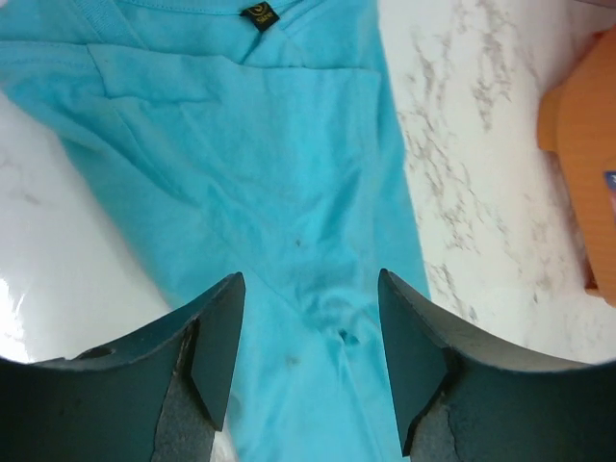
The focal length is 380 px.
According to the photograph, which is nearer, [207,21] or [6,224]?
[6,224]

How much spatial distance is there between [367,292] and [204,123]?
6.99 inches

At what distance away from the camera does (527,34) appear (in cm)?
39.2

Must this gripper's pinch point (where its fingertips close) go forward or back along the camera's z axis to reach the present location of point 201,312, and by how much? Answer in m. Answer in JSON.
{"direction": "back", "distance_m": 0.049}

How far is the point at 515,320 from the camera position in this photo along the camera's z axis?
43.7cm

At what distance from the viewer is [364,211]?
0.30m

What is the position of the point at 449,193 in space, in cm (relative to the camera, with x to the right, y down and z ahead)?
(12.6, -3.6, 35.1)

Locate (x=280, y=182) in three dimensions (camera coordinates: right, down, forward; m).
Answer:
(-0.022, -0.033, 0.247)

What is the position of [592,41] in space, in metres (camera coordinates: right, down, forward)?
(0.348, -0.238, 0.466)

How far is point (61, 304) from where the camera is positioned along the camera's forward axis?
0.640 feet

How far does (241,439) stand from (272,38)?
0.27 m

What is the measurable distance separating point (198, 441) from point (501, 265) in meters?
0.40

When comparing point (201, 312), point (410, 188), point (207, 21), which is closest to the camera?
point (201, 312)

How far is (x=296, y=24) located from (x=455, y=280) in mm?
267

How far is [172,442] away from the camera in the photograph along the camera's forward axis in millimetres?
77

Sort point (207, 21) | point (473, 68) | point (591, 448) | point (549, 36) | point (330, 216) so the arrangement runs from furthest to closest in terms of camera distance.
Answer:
1. point (549, 36)
2. point (473, 68)
3. point (330, 216)
4. point (207, 21)
5. point (591, 448)

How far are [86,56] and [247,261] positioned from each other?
0.14 metres

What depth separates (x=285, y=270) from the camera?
0.25 m

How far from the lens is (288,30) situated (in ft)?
0.81

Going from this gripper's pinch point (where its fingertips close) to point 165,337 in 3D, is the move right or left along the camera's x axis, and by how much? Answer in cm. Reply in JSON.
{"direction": "left", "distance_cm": 3.1}

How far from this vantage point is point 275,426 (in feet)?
0.87

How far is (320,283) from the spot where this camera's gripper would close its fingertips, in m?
0.12

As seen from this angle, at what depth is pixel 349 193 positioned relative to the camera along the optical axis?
11.21 inches

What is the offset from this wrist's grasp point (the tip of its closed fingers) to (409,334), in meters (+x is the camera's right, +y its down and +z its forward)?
(0.028, 0.009, -0.047)

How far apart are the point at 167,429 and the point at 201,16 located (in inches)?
8.67

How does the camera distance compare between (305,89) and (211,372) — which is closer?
(211,372)

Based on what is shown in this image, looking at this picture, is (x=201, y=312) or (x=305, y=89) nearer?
(x=201, y=312)
